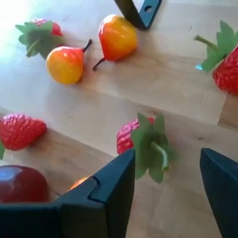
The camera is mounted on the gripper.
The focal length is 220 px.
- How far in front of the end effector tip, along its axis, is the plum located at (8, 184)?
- 1.8 cm
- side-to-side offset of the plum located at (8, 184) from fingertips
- left by 10.3 cm
